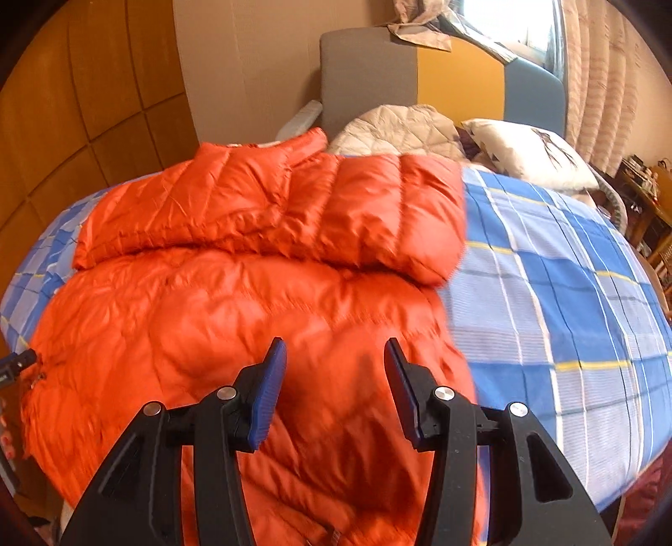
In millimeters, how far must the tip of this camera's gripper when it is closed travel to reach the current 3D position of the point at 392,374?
35

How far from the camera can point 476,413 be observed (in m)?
0.07

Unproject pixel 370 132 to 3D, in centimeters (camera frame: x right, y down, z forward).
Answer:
(10.6, -45.5, 70.5)

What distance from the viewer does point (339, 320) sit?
17.4 cm

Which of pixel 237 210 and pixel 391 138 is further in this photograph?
pixel 391 138

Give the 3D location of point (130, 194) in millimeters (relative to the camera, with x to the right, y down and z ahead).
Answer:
(-295, -121, 266)

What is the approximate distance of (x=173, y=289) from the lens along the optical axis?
19.0 centimetres

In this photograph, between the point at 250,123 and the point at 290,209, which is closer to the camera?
the point at 290,209

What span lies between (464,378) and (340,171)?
226 mm

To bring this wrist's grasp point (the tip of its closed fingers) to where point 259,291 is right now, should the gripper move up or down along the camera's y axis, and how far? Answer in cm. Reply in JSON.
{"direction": "up", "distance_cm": 2.7}

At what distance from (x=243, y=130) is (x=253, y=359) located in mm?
1575

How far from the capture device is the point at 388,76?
737 mm

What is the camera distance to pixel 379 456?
0.360 feet

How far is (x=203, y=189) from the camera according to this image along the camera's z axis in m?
0.24

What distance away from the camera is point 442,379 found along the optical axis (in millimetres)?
138

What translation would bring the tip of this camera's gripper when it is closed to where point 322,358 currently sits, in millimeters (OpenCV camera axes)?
(-10, 12, 21)

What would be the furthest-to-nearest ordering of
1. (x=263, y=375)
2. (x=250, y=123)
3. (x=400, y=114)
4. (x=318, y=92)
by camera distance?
(x=250, y=123)
(x=318, y=92)
(x=400, y=114)
(x=263, y=375)

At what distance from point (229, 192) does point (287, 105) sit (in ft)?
4.20

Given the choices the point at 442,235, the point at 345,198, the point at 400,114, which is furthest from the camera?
the point at 400,114

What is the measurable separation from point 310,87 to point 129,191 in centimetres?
119.7

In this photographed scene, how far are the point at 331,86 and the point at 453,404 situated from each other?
1.07 meters

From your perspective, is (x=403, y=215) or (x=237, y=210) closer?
(x=403, y=215)

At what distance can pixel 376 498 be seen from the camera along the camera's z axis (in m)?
0.09

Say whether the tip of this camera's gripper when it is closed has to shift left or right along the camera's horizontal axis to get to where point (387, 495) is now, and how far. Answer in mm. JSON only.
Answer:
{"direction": "right", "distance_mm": 25}

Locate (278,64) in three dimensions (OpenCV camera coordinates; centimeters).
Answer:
(-30.4, -112.2, 97.9)

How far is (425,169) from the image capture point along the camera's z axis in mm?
235

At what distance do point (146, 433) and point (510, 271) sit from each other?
1.057 feet
